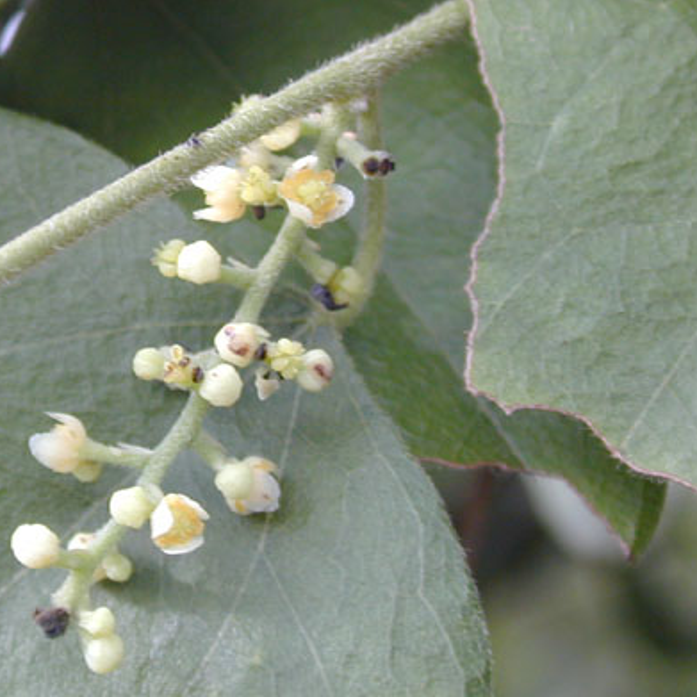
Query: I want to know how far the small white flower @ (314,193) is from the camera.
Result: Around 106 millimetres.
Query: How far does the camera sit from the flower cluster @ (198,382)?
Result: Roughly 106 millimetres.
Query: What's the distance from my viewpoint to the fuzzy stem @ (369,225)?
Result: 114 millimetres or so.
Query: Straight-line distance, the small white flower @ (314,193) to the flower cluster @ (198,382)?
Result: Looks like 12 millimetres.
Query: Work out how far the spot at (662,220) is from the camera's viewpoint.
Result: I'd say 108 millimetres.
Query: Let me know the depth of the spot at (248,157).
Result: The camera is 108 millimetres from the spot at (248,157).
